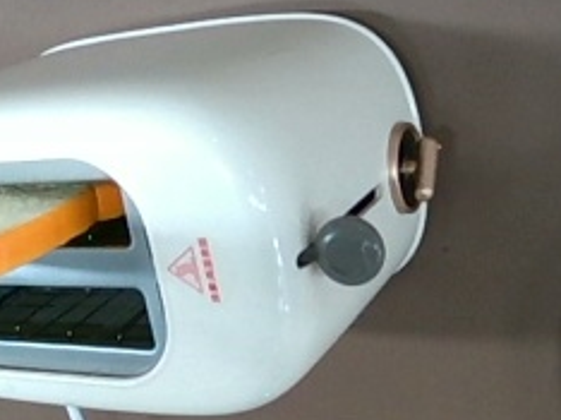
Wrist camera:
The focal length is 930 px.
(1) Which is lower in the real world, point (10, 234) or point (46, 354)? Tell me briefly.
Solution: Of point (10, 234) and point (46, 354), point (46, 354) is lower.
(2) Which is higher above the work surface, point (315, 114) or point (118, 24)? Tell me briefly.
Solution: The one that's higher is point (315, 114).
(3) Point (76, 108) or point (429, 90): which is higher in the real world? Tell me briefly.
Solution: Of point (76, 108) and point (429, 90), point (76, 108) is higher.
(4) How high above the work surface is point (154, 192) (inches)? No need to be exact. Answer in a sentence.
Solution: Measured up from the work surface, point (154, 192) is at 6 inches.
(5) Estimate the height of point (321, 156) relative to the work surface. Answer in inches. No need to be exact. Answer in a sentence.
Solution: Measured up from the work surface, point (321, 156) is at 5 inches.
